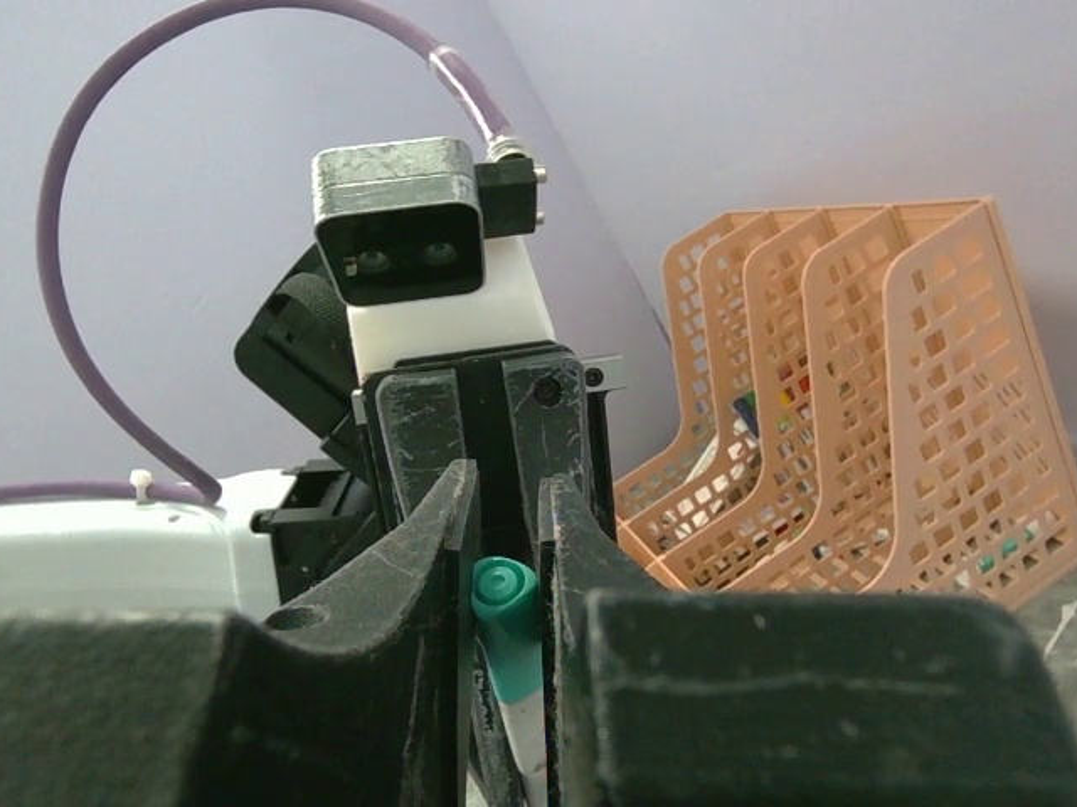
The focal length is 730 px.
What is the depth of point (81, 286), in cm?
64.1
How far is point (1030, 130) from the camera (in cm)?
50.9
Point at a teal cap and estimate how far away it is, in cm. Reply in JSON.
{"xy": [504, 580], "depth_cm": 12.0}
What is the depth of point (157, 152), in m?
0.669
